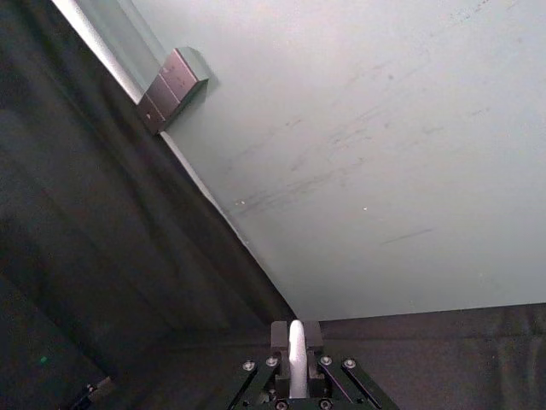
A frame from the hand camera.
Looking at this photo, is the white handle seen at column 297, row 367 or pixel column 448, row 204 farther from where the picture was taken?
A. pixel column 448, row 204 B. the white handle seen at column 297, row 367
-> A.
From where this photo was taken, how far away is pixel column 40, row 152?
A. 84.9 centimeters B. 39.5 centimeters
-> A.
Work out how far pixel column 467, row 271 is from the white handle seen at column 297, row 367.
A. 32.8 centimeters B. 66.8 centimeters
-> B.
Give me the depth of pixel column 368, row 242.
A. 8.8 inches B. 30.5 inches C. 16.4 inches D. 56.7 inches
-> B.
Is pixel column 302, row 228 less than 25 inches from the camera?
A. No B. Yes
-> A.
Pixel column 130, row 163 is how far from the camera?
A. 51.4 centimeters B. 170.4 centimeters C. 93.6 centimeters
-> C.
